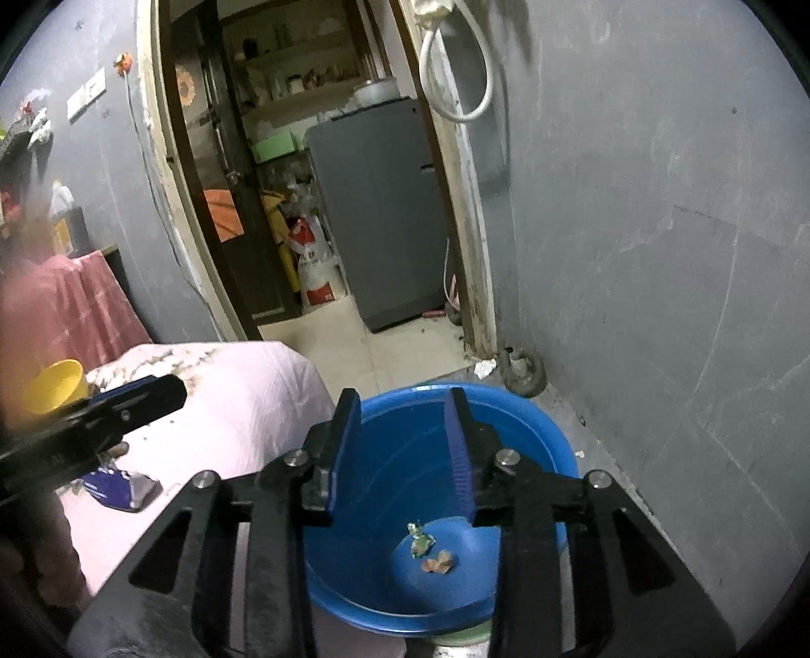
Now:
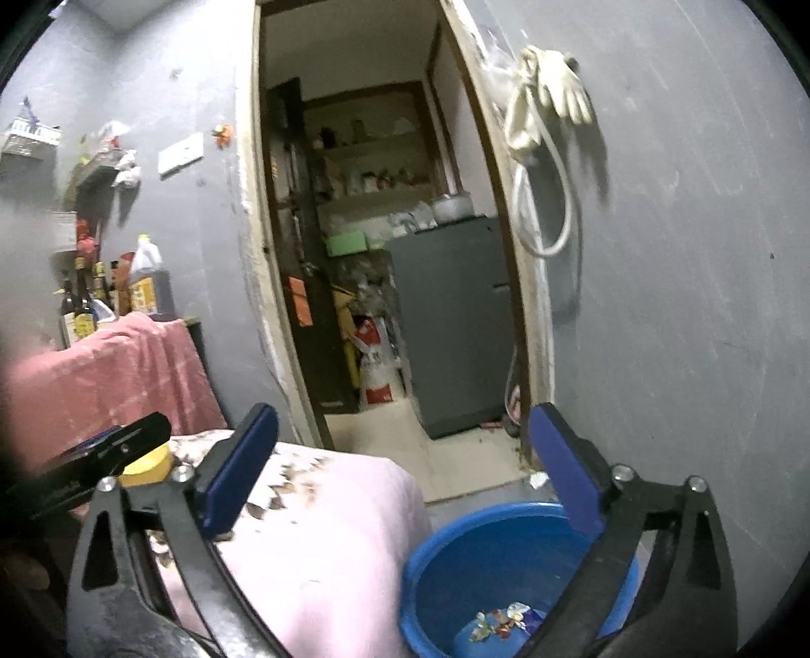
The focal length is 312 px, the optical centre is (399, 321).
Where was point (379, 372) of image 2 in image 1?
[317, 271]
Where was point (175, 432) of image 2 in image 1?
[102, 363]
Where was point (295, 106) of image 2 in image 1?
[213, 23]
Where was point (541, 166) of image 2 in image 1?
[461, 36]
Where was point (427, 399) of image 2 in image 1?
[363, 292]
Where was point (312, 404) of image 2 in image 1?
[234, 306]
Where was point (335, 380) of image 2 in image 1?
[274, 286]
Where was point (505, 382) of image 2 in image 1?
[443, 267]
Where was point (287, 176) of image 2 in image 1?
[206, 92]
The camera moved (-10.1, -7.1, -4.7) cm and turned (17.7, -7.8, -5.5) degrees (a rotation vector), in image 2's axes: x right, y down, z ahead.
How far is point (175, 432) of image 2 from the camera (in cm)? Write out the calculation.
In image 1: (102, 363)
Lens distortion: too large to triangulate
Depth by eye ≈ 53.4 cm
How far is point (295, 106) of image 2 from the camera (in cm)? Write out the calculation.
In image 1: (213, 23)
Lens distortion: too large to triangulate
Depth by eye ≈ 140.5 cm
